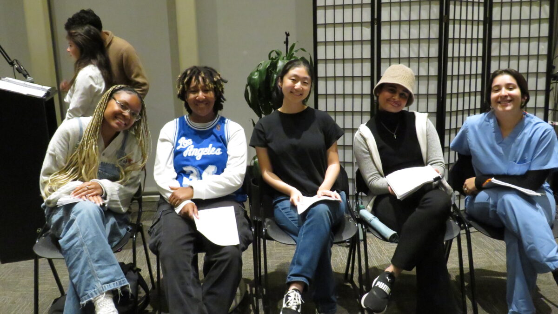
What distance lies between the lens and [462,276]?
2.24 m

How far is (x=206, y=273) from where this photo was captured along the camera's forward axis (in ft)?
7.18

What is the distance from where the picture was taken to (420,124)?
245cm

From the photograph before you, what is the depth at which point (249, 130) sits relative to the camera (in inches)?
175

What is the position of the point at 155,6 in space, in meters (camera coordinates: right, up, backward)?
(-1.13, 1.38, -4.08)

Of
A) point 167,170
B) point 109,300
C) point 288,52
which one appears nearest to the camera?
point 109,300

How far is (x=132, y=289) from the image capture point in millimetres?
2252

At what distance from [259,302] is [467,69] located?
2.42 meters

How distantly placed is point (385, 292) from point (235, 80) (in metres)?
2.72

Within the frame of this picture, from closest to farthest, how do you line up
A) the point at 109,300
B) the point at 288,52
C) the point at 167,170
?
1. the point at 109,300
2. the point at 167,170
3. the point at 288,52

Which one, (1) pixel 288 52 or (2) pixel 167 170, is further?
(1) pixel 288 52

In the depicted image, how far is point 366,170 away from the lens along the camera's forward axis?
2.42 metres

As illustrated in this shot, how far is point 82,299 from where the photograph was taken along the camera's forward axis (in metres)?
1.93

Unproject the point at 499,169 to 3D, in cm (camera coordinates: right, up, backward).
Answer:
(116, -7, -234)

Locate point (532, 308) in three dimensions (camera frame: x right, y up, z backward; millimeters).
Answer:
(1212, -722, -2125)

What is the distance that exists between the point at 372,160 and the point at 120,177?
1350mm

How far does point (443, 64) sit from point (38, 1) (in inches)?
133

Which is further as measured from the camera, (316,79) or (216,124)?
(316,79)

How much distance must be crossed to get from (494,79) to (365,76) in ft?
4.25

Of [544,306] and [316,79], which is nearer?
[544,306]

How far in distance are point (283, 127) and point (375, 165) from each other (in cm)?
54

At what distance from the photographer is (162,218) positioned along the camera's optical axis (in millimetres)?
2213

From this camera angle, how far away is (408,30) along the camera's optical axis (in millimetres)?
3426
